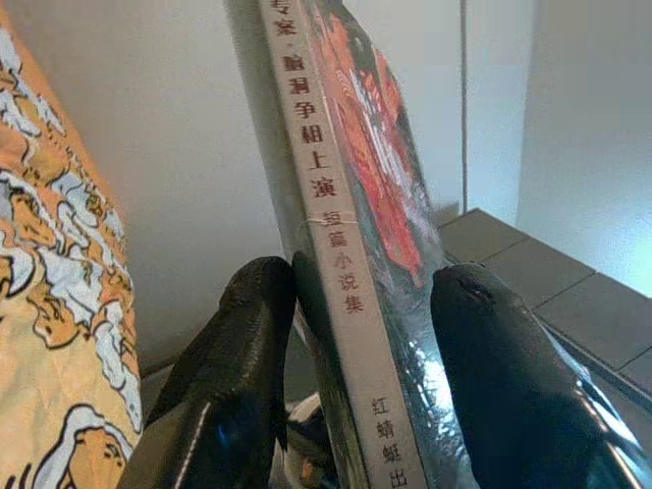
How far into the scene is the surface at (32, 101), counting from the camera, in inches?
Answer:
Measured from the camera, the surface at (32, 101) is 33.7 inches away.
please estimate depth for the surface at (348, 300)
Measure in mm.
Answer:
The distance from the camera to the surface at (348, 300) is 79 millimetres.
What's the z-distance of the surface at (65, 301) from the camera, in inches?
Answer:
The surface at (65, 301) has a depth from the camera of 23.1 inches.
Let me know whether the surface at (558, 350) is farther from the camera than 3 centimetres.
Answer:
Yes.
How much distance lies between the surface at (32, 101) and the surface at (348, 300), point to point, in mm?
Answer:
The real-world distance between the surface at (32, 101) and the surface at (348, 300) is approximately 1041 millimetres.
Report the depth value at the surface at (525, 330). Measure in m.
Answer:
Looking through the camera, the surface at (525, 330) is about 0.070 metres away.
